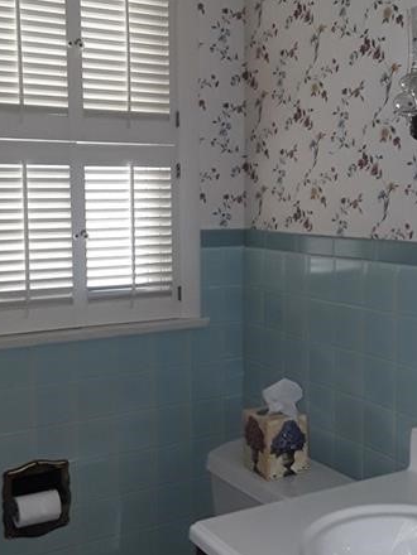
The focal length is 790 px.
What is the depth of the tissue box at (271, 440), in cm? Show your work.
Opposite edges: (265, 407), (265, 480)
Physical size: about 17.6 cm
Size in the image = 480 - 407 = 73 px
Distance from the camera = focal length * physical size / size in the image = 790 * 17.6 / 73 = 190.5 cm
